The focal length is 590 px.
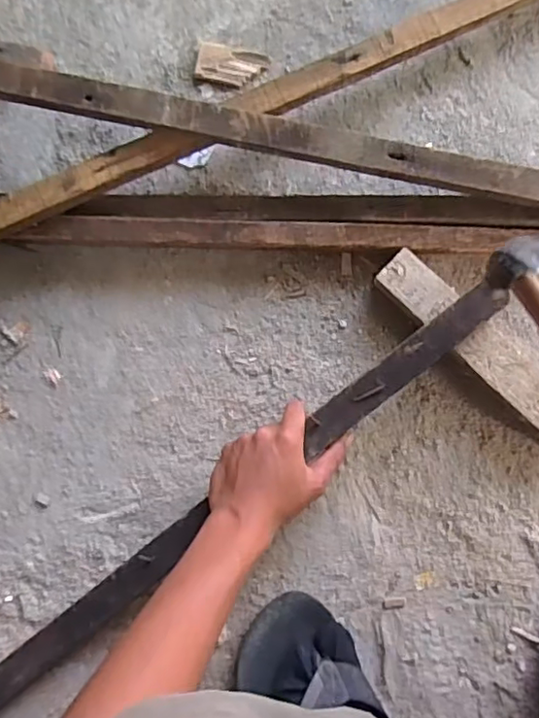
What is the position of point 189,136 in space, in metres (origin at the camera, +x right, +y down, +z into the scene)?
(-0.075, -0.216, 0.568)

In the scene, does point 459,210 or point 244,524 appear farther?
point 459,210

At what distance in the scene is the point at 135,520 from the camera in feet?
1.990

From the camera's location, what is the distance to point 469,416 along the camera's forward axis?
1.895 feet

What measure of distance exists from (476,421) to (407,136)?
0.307 metres

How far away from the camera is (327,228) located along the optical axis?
0.575 meters

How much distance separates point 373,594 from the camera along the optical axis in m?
0.582

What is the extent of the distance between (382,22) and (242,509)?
0.530 metres

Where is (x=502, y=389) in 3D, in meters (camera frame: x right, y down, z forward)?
(0.221, 0.028, 0.536)

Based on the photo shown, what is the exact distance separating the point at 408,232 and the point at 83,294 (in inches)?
13.65

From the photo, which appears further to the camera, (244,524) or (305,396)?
(305,396)

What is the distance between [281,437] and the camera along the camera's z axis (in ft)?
1.702

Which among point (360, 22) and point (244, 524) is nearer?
point (244, 524)

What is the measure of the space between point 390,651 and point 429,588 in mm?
71

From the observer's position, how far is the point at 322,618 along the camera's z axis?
1.880 ft

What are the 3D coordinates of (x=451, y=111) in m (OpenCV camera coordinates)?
(0.195, -0.263, 0.602)

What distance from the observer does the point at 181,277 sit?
625 mm

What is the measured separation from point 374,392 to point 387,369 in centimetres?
2.4

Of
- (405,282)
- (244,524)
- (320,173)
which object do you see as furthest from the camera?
(320,173)

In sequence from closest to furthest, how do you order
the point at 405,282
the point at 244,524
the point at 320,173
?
the point at 244,524 < the point at 405,282 < the point at 320,173

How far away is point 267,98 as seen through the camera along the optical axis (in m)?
0.577

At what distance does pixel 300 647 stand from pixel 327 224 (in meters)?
0.404

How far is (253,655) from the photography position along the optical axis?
56.5 cm
